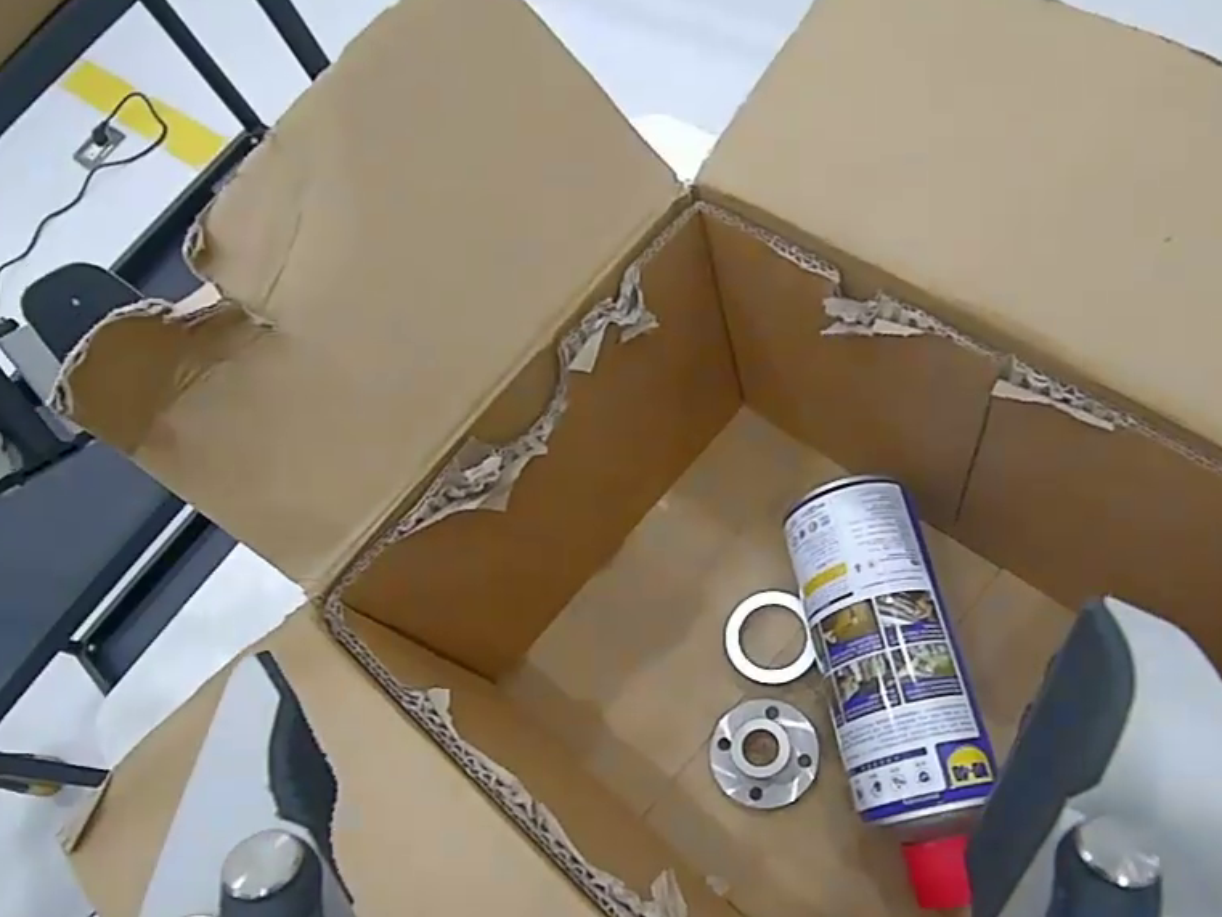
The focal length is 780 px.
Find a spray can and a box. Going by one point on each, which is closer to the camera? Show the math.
Spray can: at (879, 670), depth: about 33.8 cm
Box: at (1142, 256), depth: about 25.7 cm
Compare the depths: 25.7 < 33.8
Answer: box
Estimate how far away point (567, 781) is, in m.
0.34
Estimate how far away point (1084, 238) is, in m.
0.26
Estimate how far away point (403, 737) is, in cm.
26.9
